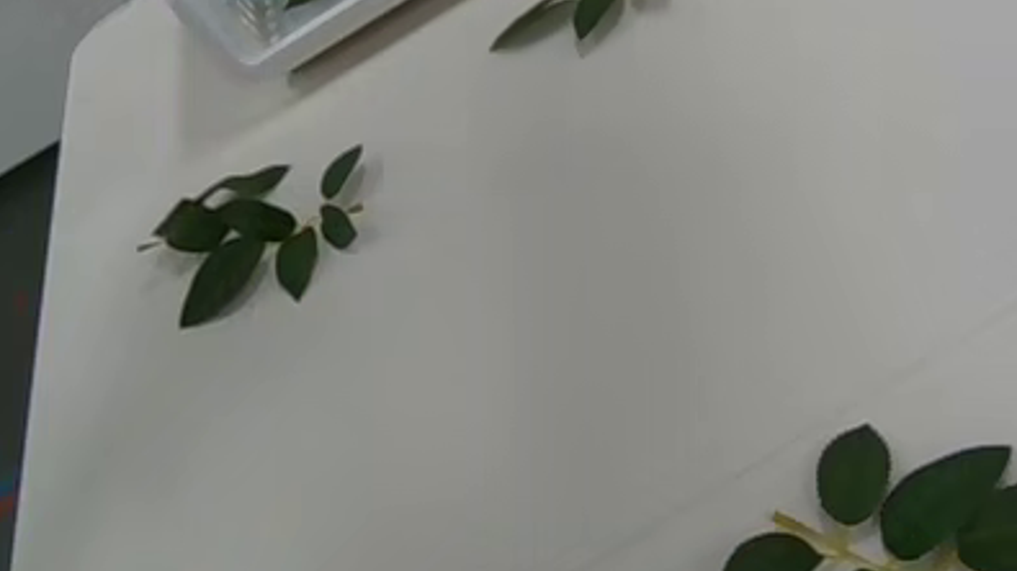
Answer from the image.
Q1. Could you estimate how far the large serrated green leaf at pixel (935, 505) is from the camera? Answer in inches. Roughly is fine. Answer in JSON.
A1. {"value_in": 15}

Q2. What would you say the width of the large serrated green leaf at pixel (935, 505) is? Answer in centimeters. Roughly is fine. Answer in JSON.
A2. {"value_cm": 3}

